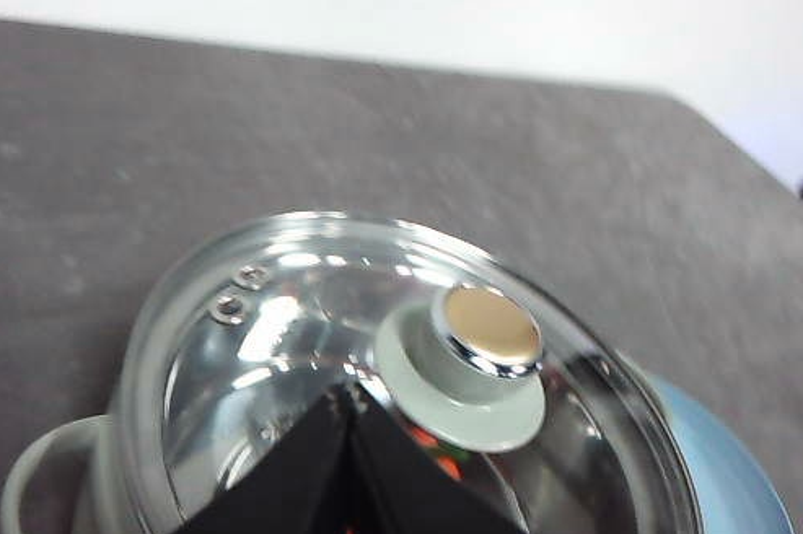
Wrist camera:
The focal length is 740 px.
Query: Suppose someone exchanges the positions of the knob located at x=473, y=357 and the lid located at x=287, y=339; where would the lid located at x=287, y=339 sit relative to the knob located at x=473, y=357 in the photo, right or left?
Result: right
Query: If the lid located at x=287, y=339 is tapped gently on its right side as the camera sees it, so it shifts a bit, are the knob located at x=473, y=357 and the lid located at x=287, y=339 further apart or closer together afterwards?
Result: further apart
